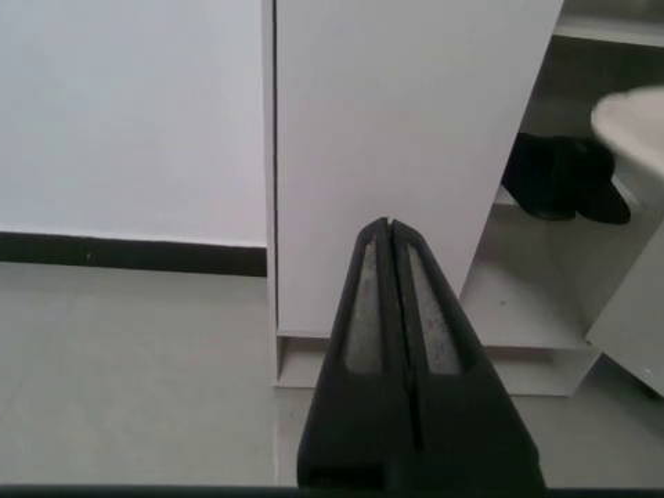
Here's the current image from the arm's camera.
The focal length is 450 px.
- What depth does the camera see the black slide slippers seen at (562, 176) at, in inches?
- It's about 25.1 inches away.
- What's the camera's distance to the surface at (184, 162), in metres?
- Its depth is about 0.816 metres.
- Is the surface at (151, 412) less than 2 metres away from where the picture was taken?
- yes
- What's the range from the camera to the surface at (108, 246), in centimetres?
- Depth: 92.6 centimetres.
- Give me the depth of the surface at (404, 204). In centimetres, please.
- It's 51.6 centimetres away.
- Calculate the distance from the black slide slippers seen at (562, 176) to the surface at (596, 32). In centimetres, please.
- That's roughly 22.2 centimetres.
